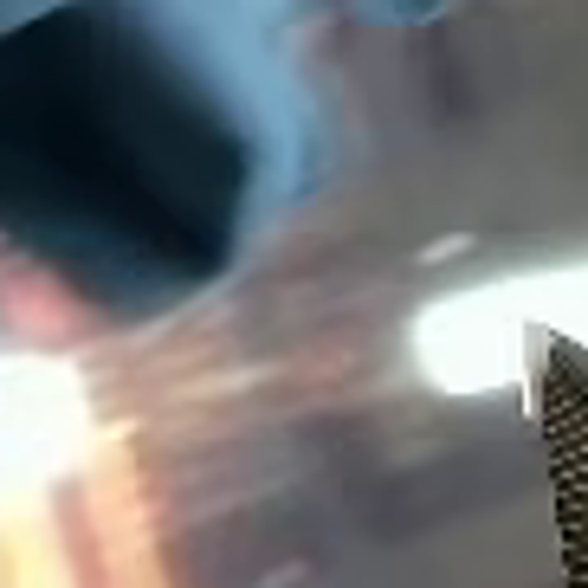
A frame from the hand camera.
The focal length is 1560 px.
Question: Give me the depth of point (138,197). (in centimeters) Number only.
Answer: 19.4

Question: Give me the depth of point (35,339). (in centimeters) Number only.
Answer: 25.4

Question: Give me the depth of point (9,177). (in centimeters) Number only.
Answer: 19.6

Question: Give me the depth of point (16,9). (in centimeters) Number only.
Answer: 13.4

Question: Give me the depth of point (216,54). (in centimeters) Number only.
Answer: 18.3

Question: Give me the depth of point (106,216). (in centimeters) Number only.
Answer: 19.8

